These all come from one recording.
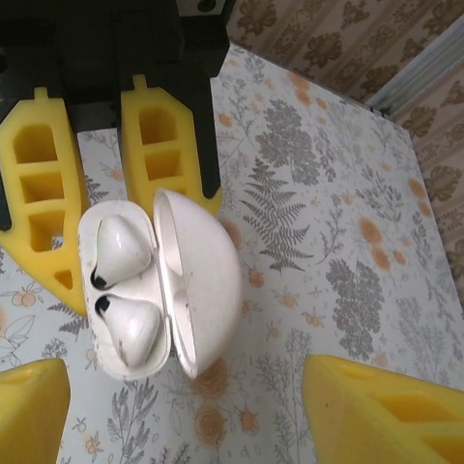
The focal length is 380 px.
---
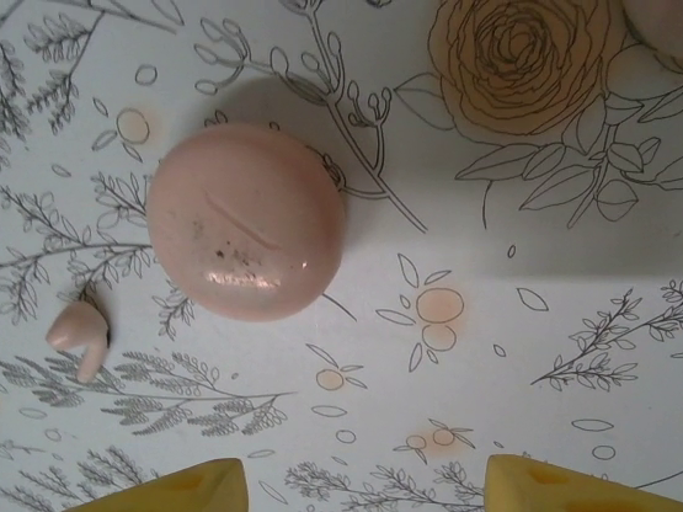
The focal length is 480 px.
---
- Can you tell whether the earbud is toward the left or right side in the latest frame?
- left
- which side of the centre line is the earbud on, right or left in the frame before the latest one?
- left
